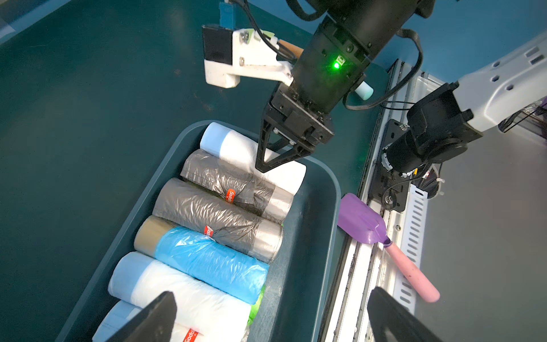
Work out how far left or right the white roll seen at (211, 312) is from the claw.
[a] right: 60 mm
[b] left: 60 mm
b

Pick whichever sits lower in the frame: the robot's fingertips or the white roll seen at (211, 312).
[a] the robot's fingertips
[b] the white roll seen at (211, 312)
b

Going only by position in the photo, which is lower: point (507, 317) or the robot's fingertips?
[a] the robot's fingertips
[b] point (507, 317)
b

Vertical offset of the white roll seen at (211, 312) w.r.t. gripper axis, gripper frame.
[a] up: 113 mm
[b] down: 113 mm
b

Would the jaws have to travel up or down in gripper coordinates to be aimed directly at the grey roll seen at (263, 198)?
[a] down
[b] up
a

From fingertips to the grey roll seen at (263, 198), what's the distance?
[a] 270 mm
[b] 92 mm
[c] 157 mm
c

